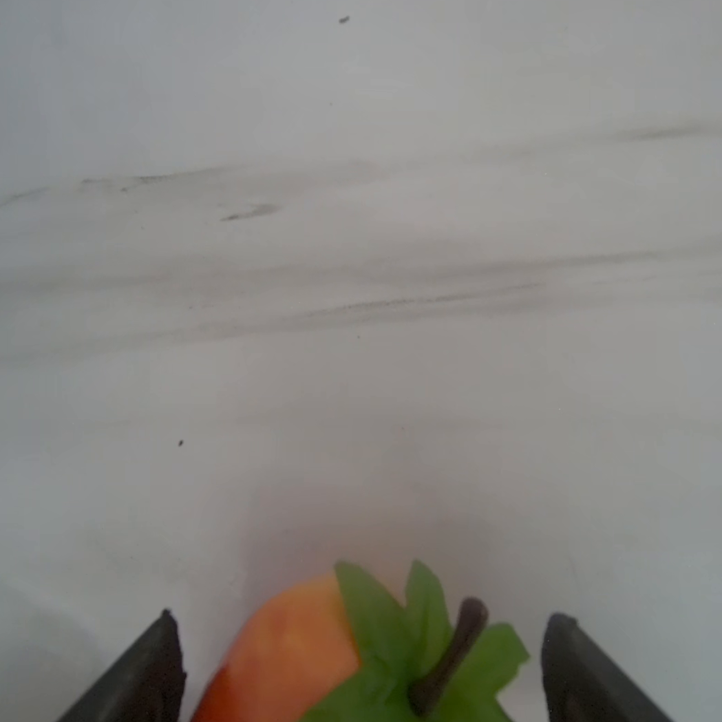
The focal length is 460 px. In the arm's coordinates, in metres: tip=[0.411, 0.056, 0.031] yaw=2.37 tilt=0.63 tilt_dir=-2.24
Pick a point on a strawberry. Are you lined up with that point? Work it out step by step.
Strawberry: at (281, 701)
Where the gripper would land if lowered vertically: (364, 642)
Offset right in the picture ≈ -0.014 m
Offset up in the picture ≈ -0.005 m
Picture right, in the arm's axes = (cos(yaw), sin(yaw)) = (cos(2.37), sin(2.37)) = (-0.717, 0.697)
Picture up, in the arm's axes = (-sin(yaw), cos(yaw)) = (-0.697, -0.717)
Move = offset right × picture right + offset up × picture up = -0.014 × (-0.717, 0.697) + (-0.005) × (-0.697, -0.717) = (0.014, -0.006) m
Target = tip + move = (0.411, 0.056) + (0.014, -0.006) = (0.425, 0.050) m
Length of the move = √(0.014² + (-0.006)²) = 0.015 m
Lined up (within 0.02 m)? 0.015 < 0.02, so yes
